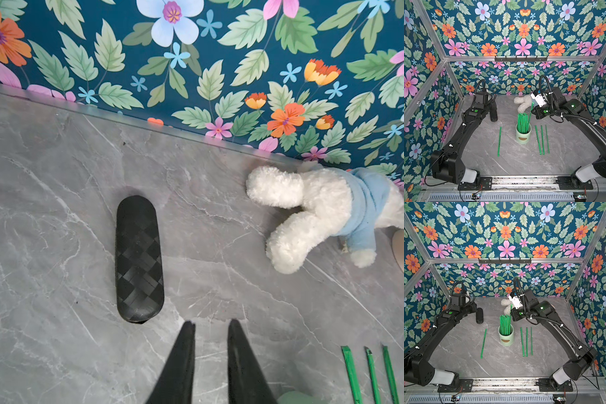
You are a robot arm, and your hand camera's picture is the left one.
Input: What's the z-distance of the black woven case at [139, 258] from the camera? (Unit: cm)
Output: 31
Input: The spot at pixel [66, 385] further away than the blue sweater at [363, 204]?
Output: no
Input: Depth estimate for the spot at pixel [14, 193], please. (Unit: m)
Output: 0.34
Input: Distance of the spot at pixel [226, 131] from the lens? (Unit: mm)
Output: 472
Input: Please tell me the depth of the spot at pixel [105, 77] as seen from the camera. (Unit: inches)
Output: 15
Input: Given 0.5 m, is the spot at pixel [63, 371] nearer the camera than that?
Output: yes
